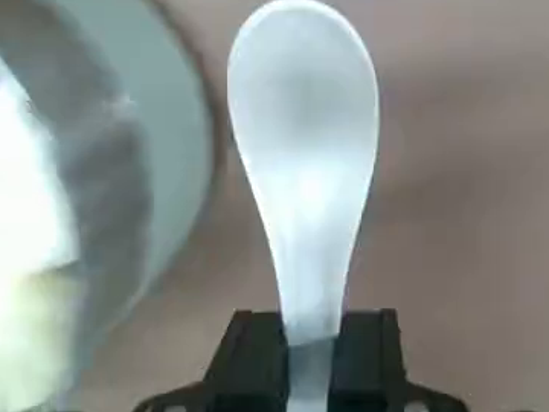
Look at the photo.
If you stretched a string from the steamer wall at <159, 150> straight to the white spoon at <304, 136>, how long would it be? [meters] 0.173 m
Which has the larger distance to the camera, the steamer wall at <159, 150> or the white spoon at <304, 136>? the steamer wall
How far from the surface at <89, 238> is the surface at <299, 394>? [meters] 0.130 m
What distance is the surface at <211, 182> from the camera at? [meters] 0.418 m
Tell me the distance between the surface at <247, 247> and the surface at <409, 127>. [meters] 0.144 m
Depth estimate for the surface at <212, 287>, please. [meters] 0.449 m
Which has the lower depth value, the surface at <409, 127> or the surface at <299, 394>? the surface at <299, 394>
